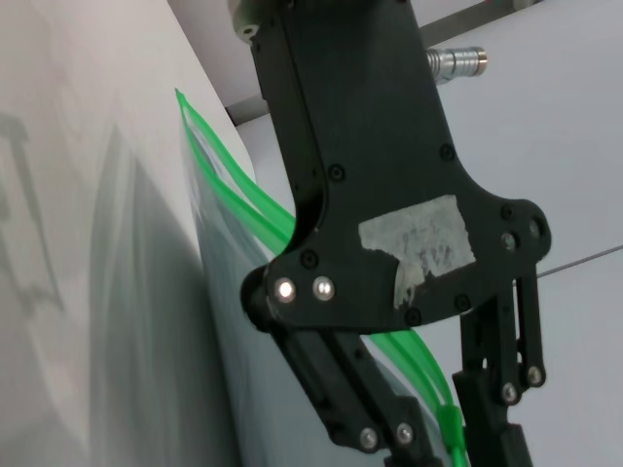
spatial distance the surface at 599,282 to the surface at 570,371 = 8.8 cm
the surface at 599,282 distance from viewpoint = 53.6 cm
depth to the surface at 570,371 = 50.7 cm
